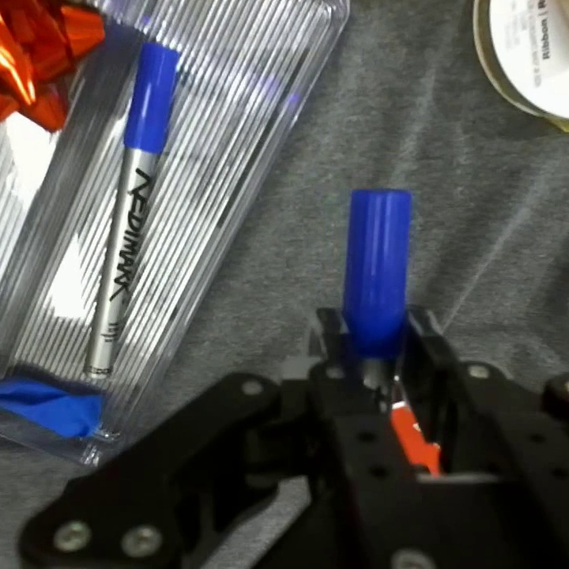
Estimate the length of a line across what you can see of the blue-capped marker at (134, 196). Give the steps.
Actual size ≈ 16.5 cm
Endpoints: (102, 377), (161, 46)
Apparent size = √((161 − 102)² + (377 − 46)²) = 336 px
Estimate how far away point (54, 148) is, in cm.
26.1
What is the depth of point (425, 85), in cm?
26.7
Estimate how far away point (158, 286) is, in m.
0.292
